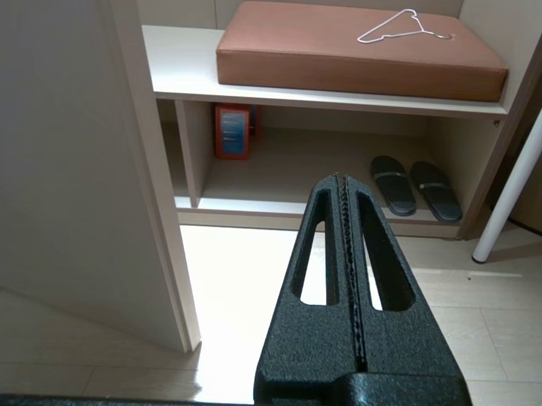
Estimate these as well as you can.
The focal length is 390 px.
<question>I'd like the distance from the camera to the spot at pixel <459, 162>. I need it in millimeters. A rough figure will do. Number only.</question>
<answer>1112</answer>
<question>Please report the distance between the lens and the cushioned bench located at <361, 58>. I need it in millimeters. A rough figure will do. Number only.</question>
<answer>880</answer>
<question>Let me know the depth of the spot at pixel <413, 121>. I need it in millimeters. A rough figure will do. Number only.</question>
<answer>1405</answer>
